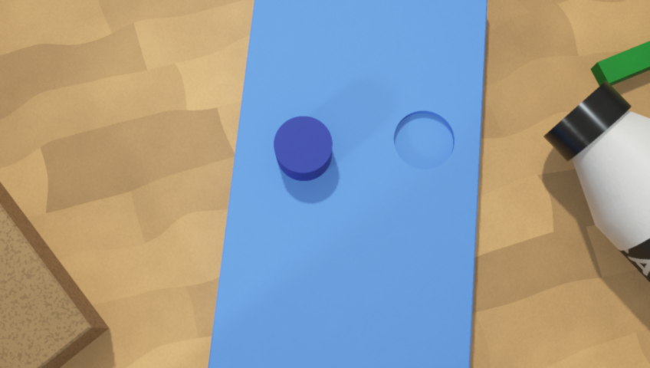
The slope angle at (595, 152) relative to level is 53 degrees.
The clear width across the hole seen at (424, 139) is 2.3 cm.
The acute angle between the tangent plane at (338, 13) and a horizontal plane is 0 degrees.
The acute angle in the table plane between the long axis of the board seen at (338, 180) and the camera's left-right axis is 85 degrees.
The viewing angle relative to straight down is 12 degrees.
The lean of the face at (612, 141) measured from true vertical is 58 degrees.
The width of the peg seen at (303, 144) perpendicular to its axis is 2.1 cm.
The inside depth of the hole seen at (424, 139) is 0.3 cm.
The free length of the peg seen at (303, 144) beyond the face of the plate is 1.4 cm.
